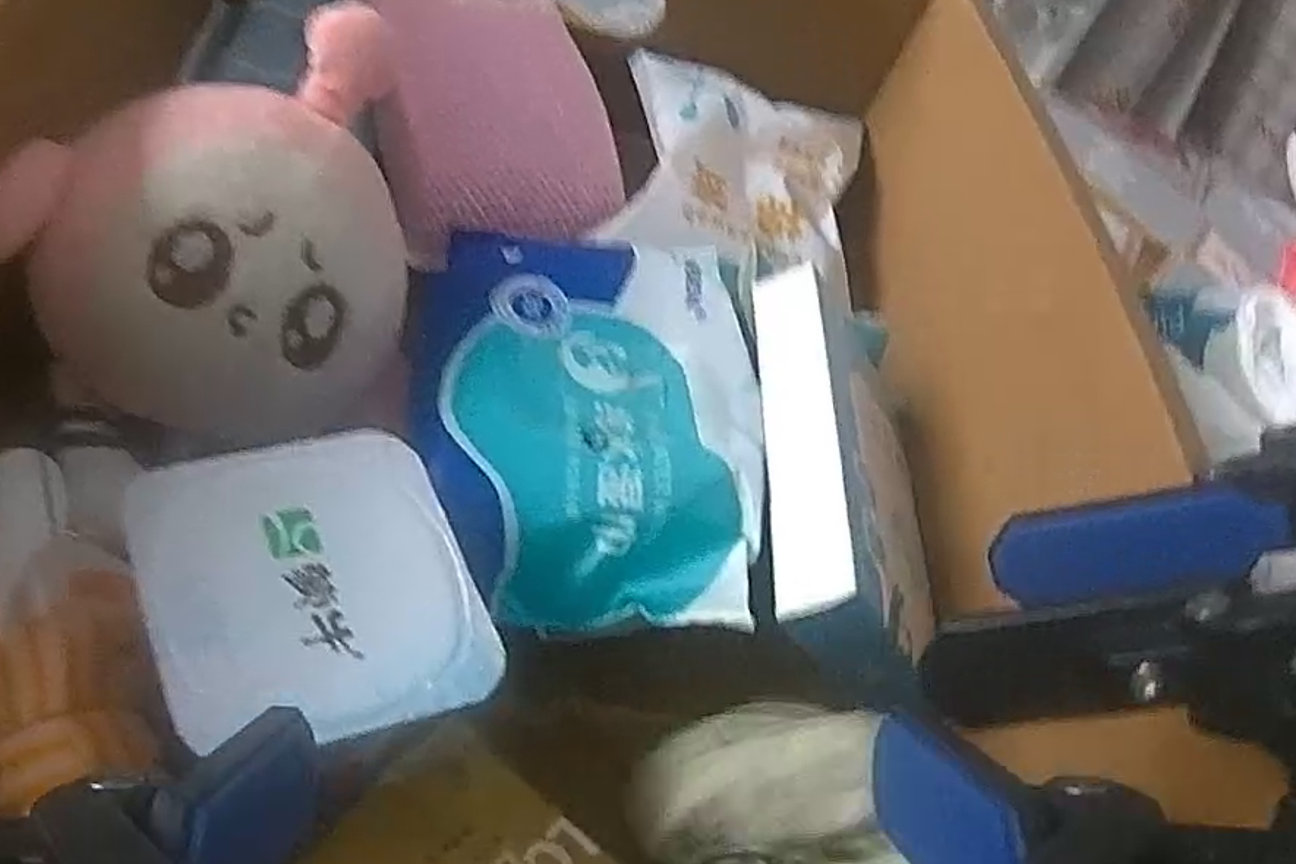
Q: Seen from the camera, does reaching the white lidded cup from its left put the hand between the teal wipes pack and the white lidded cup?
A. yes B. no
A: B
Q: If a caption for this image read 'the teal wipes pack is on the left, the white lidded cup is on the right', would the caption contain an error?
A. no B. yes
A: B
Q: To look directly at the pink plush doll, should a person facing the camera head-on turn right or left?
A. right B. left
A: A
